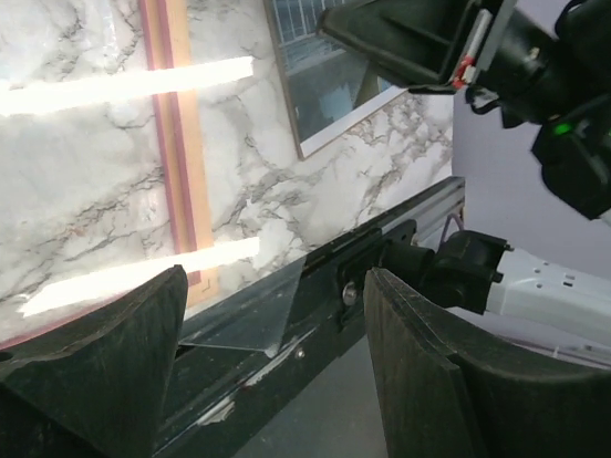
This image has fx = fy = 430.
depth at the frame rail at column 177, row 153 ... 30 centimetres.
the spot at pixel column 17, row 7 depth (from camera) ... 21 centimetres.
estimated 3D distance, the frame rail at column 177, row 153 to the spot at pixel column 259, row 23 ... 13 centimetres.
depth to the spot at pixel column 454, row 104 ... 73 centimetres.
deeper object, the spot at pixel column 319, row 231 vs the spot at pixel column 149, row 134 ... The spot at pixel column 319, row 231.
